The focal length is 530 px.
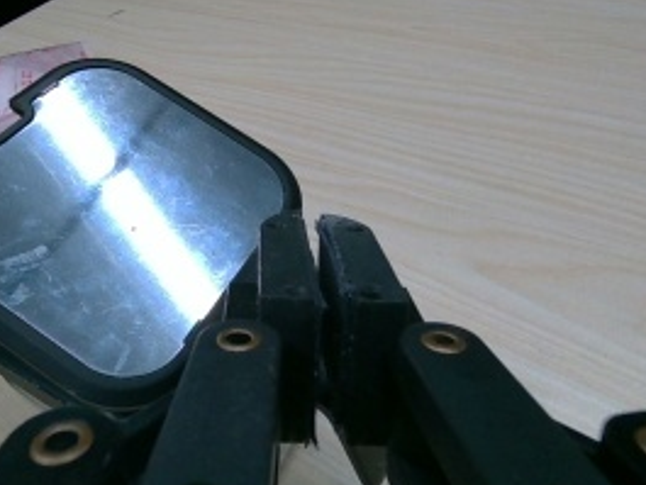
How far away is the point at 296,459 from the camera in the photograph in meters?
0.179

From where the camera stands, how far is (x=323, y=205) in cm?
26.3

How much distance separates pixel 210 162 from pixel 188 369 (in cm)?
7.8

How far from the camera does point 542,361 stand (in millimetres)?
198

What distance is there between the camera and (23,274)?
10.9 cm

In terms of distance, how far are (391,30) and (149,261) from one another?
315 mm

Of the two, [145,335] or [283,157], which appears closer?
[145,335]

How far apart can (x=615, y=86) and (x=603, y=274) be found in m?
0.140

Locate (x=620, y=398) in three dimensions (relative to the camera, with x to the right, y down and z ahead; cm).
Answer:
(9.7, 5.1, 18.7)

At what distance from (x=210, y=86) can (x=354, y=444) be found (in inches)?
12.47

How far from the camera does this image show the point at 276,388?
0.202ft

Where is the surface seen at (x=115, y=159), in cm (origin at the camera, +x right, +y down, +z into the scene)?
(-5.3, -2.1, 13.1)

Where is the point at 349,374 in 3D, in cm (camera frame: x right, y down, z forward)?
(0.4, 1.9, 7.8)

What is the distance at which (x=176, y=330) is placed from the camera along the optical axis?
4.02 inches

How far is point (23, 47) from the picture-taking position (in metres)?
0.437

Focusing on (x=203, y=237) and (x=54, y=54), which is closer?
(x=203, y=237)

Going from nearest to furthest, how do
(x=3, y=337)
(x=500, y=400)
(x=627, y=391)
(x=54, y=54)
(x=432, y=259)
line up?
(x=500, y=400) < (x=3, y=337) < (x=627, y=391) < (x=432, y=259) < (x=54, y=54)

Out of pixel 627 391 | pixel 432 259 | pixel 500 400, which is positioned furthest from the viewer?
pixel 432 259

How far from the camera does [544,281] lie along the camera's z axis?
222 millimetres

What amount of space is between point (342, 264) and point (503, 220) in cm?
17.6

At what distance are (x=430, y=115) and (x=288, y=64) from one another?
0.373 feet

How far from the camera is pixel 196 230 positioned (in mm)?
119

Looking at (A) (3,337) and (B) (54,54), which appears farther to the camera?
(B) (54,54)
